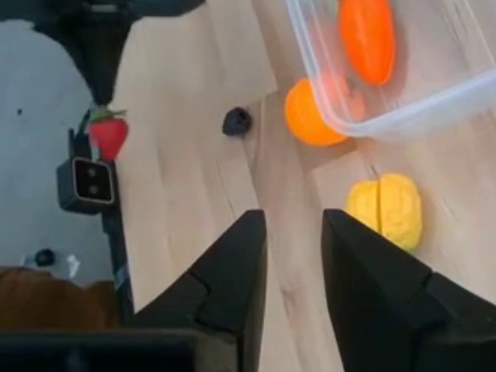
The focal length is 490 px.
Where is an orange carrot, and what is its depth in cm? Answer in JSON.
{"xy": [367, 23], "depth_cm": 34.2}
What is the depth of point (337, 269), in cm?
9.5
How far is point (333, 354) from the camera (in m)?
0.333
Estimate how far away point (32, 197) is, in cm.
197.2
